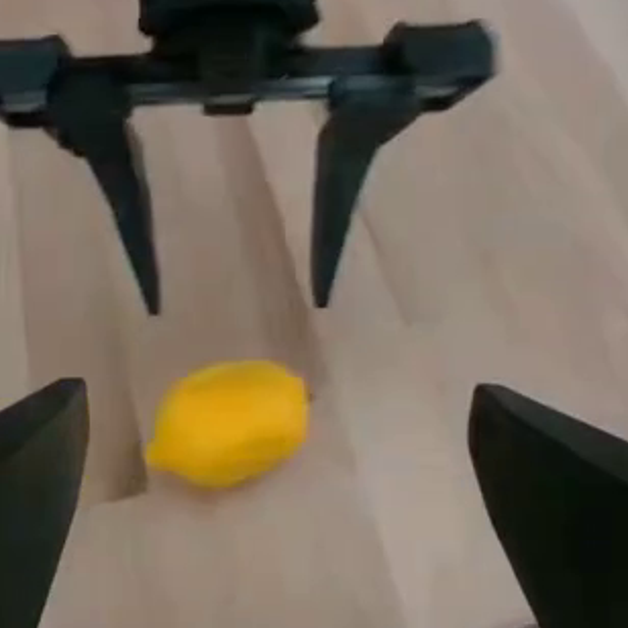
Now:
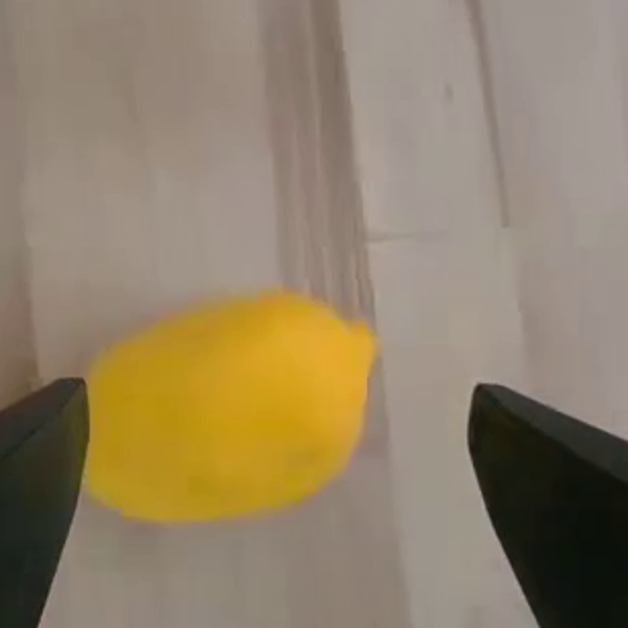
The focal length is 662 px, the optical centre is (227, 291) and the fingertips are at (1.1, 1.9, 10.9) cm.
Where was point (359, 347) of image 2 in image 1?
[298, 381]
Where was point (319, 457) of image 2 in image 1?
[282, 443]
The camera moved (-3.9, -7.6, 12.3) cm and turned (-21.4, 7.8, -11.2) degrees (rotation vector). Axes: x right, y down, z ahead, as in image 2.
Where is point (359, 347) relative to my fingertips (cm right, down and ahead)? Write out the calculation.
Match in image 1: (298, 381)
Lens distortion: small
Corrected for the turn = (298, 381) rotated by (21.4, -7.8, 11.2) degrees = (213, 135)
Parallax in y = 135 - 347 = -212 px
Pixels from centre = 135 - 291 = -156 px
Depth = (focal length × move down - pixels from centre × move ahead) / parallax = (662 × (-7.6) - (-156) × 12.3) / (-212) = (-5031.2 - (-1918.8)) / (-212) = -3112.4 / (-212) = 14.7 cm
Right of the camera = (x - centre x) × depth / focal length = (359 - 227) × 14.7 / 662 = 2.9 cm
Down from the camera = (y - centre y) × depth / focal length = (347 - 291) × 14.7 / 662 = 1.2 cm
From the fingertips = (right, down, depth) - fingertips = (2.9, 1.2, 14.7) - (1.1, 1.9, 10.9) = (1.8, -0.7, 3.8) cm
Between the fingers? no
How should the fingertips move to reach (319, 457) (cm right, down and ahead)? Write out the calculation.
Match in image 1: (282, 443)
Lens distortion: small
Corrected for the turn = (282, 443) rotated by (21.4, -7.8, 11.2) degrees = (185, 192)
Parallax in y = 192 - 457 = -265 px
Pixels from centre = 192 - 291 = -99 px
Depth = (focal length × move down - pixels from centre × move ahead) / parallax = (662 × (-7.6) - (-99) × 12.3) / (-265) = (-5031.2 - (-1217.7)) / (-265) = -3813.5 / (-265) = 14.4 cm
Right of the camera = (x - centre x) × depth / focal length = (319 - 227) × 14.4 / 662 = 2.0 cm
Down from the camera = (y - centre y) × depth / focal length = (457 - 291) × 14.4 / 662 = 3.6 cm
From the fingertips = (right, down, depth) - fingertips = (2.0, 3.6, 14.4) - (1.1, 1.9, 10.9) = (0.9, 1.7, 3.5) cm
Between the fingers? no
